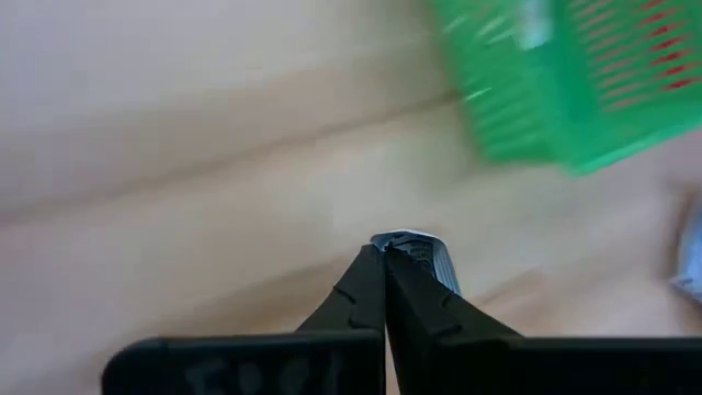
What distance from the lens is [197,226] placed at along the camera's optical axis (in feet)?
0.517

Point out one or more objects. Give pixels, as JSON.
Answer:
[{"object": "small white-grey sachet", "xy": [419, 249]}]

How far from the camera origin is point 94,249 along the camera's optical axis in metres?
0.147

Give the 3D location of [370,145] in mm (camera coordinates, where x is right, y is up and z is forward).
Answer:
(8, 28, 174)

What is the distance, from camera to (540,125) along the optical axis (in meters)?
0.139

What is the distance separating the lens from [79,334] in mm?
144

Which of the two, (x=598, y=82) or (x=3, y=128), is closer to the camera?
(x=3, y=128)

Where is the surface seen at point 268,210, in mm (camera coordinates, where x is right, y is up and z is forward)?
(-39, -4, 162)

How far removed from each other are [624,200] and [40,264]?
0.987ft

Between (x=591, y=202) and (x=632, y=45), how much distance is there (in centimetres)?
8.8

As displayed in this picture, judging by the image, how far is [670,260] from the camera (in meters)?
0.220

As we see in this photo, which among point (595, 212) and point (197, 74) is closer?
point (197, 74)

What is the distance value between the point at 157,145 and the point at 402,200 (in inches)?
4.51

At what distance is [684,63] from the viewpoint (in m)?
0.176

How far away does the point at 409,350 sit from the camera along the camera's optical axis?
0.247 feet

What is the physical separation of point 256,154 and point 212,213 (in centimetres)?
3.3

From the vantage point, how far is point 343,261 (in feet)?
0.557

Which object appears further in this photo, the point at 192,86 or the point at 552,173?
the point at 552,173
